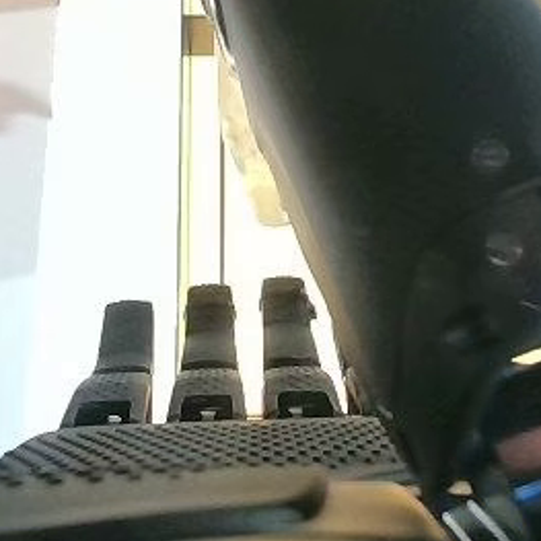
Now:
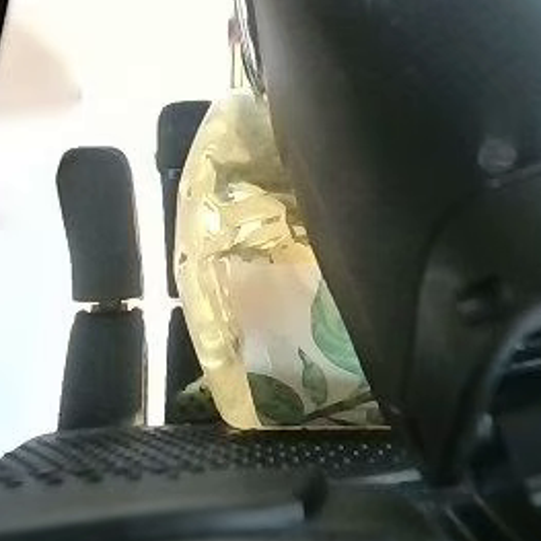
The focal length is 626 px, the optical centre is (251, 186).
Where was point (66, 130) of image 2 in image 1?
[50, 25]
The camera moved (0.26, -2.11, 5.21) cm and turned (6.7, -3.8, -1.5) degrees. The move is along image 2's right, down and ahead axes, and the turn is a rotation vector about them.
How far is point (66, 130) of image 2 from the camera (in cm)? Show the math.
In image 1: (50, 25)
Lens distortion: small
Without the rotation = (50, 25) rotated by (-6.7, 3.8, 1.5) degrees = (102, 99)
Shift in x = 102 − 66 = 36 px
Pixels from centre = 102 − 251 = -149 px
Depth = (focal length × move right − pixels from centre × move ahead) / shift = (626 × 0.26 − (-149) × 5.21) / 36 = (162.76 − (-776.29)) / 36 = 939.05 / 36 = 26.1 cm
